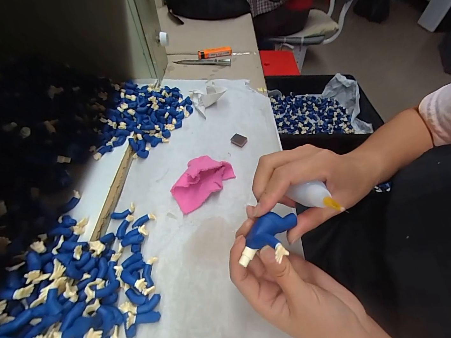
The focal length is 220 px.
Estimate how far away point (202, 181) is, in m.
0.264
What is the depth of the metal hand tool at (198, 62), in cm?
50.5
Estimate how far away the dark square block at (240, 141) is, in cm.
34.5
